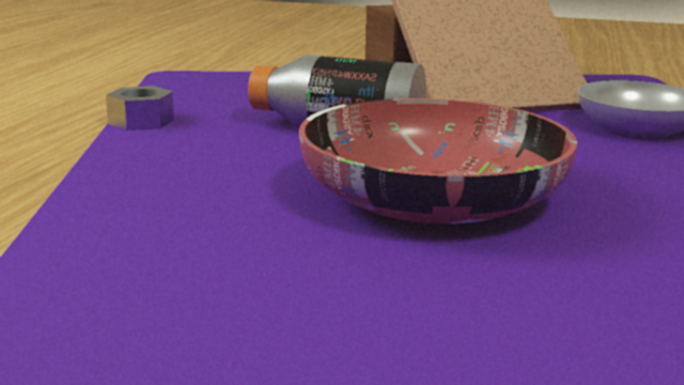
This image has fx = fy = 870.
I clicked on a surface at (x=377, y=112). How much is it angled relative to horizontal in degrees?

82 deg.

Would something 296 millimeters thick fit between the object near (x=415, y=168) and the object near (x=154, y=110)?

No.

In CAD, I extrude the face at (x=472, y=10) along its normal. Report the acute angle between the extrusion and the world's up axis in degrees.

38 deg.

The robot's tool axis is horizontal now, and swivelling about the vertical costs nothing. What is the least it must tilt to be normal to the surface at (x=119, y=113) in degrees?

0 deg.

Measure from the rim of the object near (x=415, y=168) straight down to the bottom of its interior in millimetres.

33 millimeters.

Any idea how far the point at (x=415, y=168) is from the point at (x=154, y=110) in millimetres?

188 millimeters.

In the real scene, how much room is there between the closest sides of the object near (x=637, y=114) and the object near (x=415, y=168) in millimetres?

96 millimeters.

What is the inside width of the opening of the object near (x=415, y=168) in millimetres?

137 millimeters.

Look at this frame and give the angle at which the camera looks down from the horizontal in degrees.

20 deg.

